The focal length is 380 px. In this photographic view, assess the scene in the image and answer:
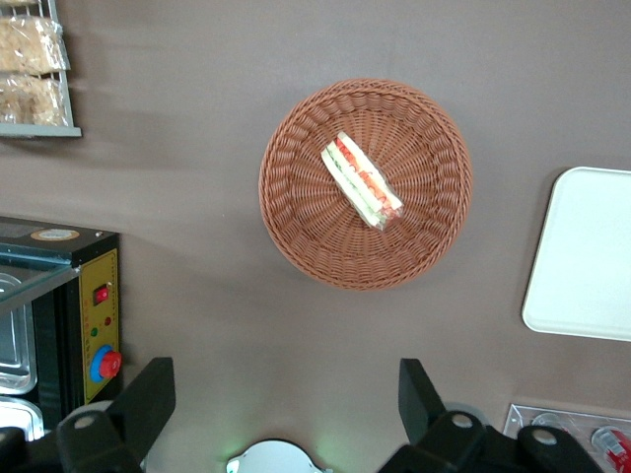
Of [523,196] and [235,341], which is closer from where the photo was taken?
[523,196]

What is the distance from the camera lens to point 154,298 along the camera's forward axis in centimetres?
65.1

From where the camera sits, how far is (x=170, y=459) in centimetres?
73.9

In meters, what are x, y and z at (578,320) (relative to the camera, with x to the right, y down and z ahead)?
(0.421, 0.128, 0.615)

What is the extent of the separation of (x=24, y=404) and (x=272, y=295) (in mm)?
419

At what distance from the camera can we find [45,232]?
578mm

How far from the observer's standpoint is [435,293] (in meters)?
0.620

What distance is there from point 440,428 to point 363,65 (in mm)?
529

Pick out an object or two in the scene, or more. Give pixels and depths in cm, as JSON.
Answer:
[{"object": "sandwich", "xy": [362, 181], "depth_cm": 48.3}, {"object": "basket", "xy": [296, 227], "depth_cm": 58.2}, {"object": "tray", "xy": [582, 266], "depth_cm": 59.2}]

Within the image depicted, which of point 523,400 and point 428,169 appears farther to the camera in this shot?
point 523,400

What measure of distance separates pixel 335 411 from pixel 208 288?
318 millimetres

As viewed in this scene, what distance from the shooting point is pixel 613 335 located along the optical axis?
618mm

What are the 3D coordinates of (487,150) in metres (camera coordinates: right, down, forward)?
(0.248, -0.134, 0.557)

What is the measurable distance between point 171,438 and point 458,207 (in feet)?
2.187

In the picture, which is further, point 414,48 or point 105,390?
point 105,390

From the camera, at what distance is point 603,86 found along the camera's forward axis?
52.7 centimetres

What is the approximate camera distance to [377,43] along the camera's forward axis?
1.736 ft

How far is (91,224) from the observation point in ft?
2.046
